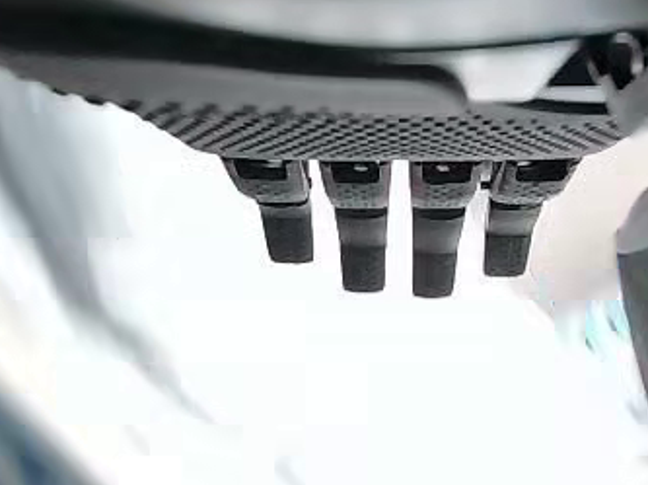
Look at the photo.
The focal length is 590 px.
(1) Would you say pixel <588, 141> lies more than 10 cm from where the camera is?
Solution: No.
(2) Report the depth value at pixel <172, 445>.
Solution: Around 35.3 cm.
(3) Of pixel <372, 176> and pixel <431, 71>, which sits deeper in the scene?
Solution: Pixel <372, 176> is further away.
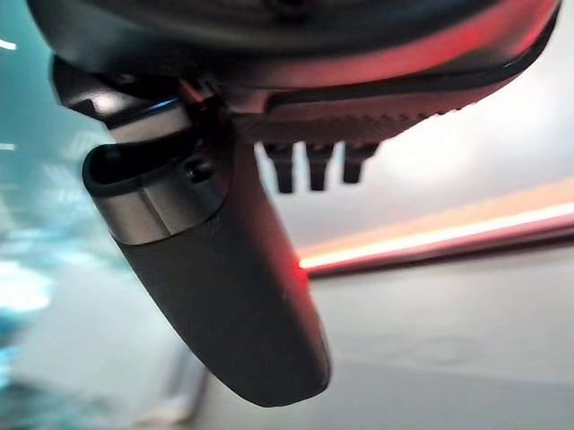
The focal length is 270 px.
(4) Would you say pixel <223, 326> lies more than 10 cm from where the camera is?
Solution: No.
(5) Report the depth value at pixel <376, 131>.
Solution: Around 6.9 cm.
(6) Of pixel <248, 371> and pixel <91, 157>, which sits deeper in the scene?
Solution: Pixel <248, 371> is further away.
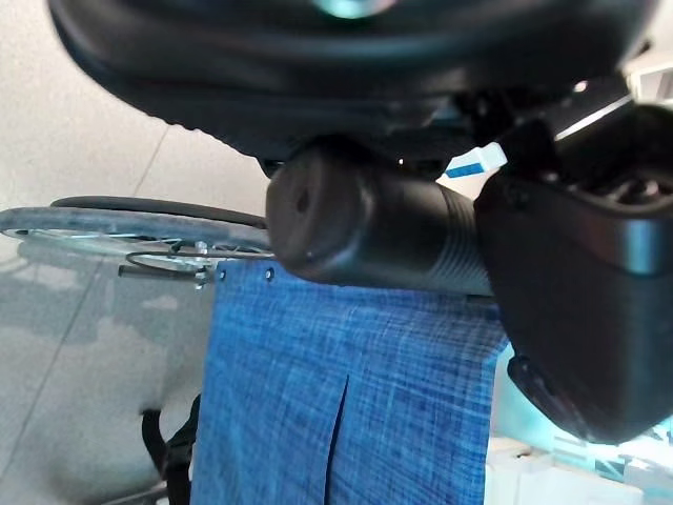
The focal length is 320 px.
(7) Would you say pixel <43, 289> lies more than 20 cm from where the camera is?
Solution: Yes.
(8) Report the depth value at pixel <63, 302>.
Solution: Around 53.3 cm.
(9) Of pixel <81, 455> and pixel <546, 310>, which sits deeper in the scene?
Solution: Pixel <81, 455> is further away.
